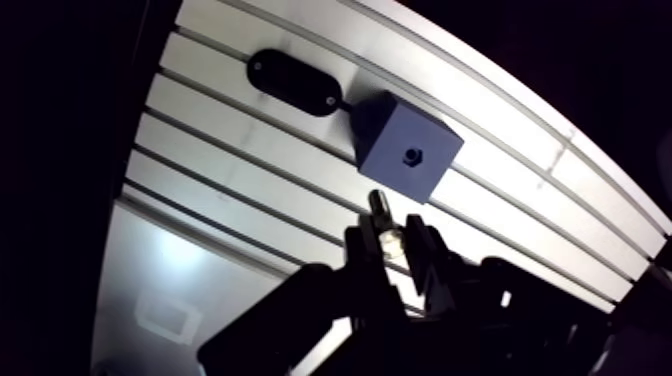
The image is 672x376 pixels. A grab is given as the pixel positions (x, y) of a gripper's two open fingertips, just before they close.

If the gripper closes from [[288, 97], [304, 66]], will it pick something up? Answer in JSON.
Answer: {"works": false, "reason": "too_narrow"}

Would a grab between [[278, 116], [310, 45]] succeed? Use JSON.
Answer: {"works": true}

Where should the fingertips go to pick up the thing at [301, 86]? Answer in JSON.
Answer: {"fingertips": [[282, 109], [310, 54]]}

